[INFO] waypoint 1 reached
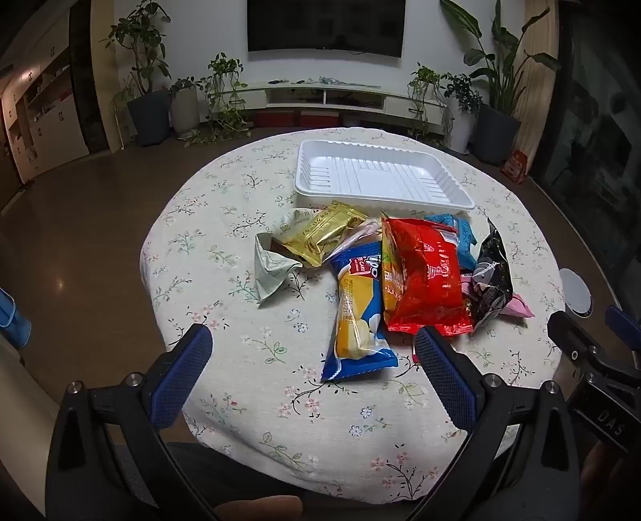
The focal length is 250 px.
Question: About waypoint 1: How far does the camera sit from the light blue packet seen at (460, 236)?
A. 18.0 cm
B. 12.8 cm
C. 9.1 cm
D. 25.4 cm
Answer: D

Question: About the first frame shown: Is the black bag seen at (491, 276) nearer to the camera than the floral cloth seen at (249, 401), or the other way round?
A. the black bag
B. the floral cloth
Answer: B

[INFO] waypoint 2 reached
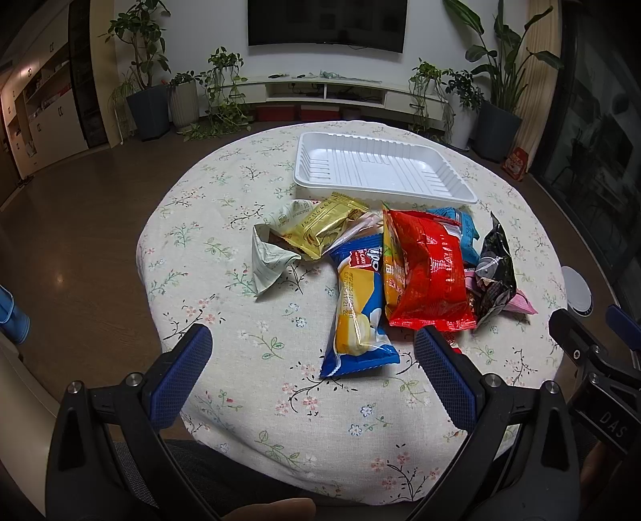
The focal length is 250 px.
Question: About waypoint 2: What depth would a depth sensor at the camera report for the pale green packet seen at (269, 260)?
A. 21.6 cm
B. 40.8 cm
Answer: A

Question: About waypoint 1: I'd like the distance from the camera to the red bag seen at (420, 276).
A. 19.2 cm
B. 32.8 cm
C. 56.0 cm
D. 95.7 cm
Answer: A

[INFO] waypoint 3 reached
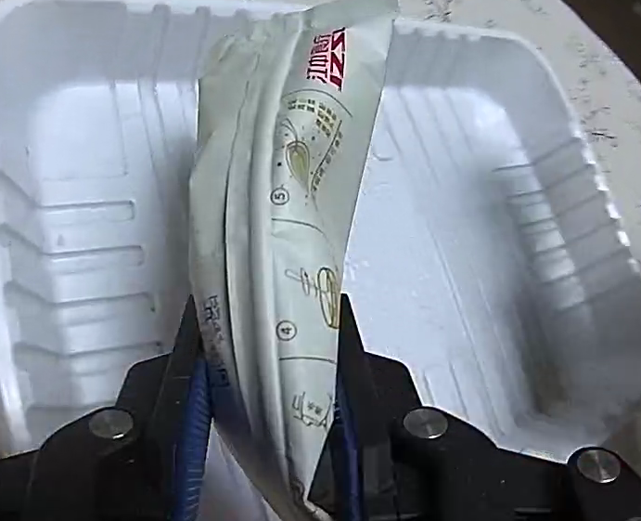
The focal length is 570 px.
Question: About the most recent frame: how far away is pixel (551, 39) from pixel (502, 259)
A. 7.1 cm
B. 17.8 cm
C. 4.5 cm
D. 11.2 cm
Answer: B

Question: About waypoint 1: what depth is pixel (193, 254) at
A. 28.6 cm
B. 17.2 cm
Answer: A

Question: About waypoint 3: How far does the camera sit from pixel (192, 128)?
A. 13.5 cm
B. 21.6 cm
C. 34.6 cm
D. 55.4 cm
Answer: B

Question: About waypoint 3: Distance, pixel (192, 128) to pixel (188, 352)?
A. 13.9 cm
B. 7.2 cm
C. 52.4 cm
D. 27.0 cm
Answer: A

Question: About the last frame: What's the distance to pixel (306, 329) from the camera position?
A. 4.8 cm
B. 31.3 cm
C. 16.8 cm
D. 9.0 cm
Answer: D

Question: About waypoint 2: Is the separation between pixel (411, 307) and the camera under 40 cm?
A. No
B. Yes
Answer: B

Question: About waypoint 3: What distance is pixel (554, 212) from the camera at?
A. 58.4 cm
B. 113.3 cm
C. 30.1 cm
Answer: C

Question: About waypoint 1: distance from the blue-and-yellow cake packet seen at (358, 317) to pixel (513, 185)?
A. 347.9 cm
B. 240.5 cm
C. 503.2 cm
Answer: B

